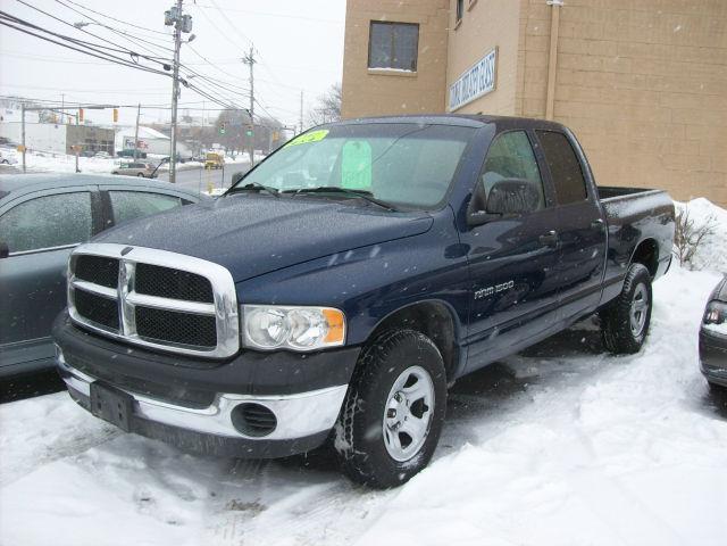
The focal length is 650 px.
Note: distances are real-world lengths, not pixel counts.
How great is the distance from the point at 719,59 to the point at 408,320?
11.5m

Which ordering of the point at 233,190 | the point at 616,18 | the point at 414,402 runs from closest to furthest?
the point at 414,402, the point at 233,190, the point at 616,18

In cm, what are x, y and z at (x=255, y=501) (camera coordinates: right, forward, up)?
(-52, 314, -109)

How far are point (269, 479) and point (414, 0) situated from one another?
21.3 metres

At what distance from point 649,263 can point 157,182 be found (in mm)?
4481

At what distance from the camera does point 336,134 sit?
444 centimetres

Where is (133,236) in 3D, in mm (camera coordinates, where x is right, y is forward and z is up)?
(-1114, 3168, 179)

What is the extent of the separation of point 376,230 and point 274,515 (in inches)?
55.4

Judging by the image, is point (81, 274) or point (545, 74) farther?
point (545, 74)

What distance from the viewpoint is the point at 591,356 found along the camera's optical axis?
18.5ft

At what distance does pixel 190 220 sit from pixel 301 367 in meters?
1.14

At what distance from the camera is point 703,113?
12102 millimetres

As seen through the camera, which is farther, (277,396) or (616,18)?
(616,18)

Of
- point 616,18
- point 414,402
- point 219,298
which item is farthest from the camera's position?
point 616,18

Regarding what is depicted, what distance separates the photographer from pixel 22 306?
4.23m

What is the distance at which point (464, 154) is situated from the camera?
150 inches

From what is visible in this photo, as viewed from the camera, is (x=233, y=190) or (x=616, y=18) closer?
(x=233, y=190)

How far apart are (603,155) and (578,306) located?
8.52 m

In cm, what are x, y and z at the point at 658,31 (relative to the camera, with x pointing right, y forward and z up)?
(539, 1196, 442)

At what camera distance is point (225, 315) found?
266cm

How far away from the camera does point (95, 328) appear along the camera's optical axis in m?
3.15

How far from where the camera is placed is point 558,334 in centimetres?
640

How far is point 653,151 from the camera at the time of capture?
12.2 metres
